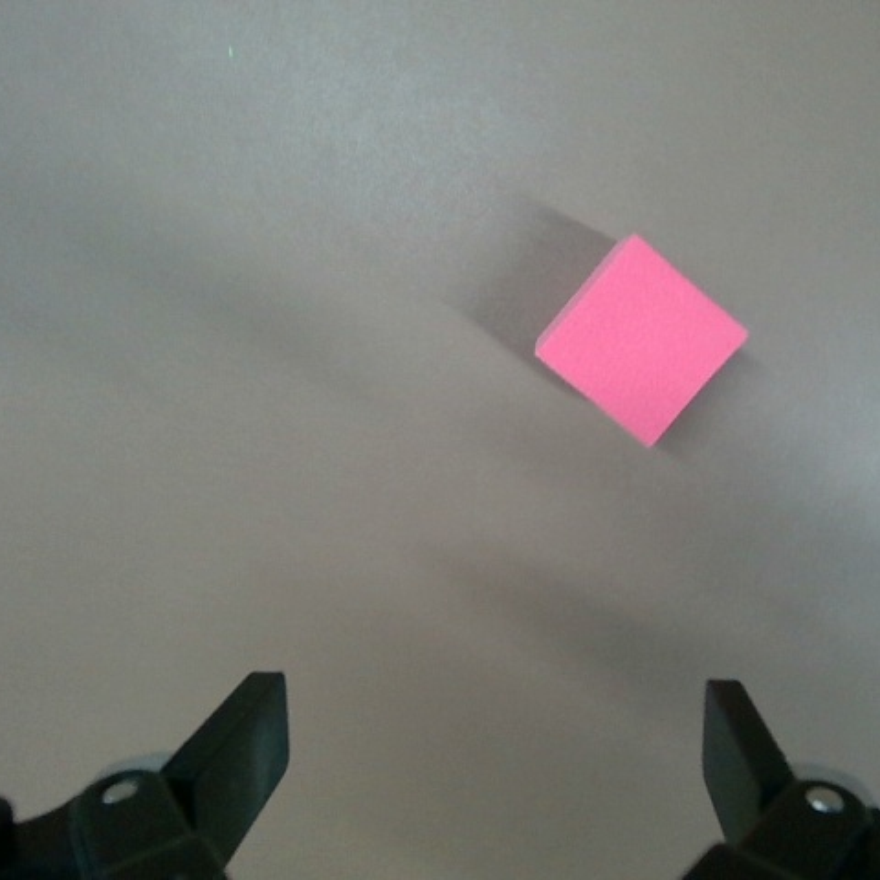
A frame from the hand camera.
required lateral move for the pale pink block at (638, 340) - Right
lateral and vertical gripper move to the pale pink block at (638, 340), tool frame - 4.8 cm right, 9.4 cm up
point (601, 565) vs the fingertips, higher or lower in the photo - Higher
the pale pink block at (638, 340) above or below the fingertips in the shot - Above
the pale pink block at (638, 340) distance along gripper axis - 12.1 cm
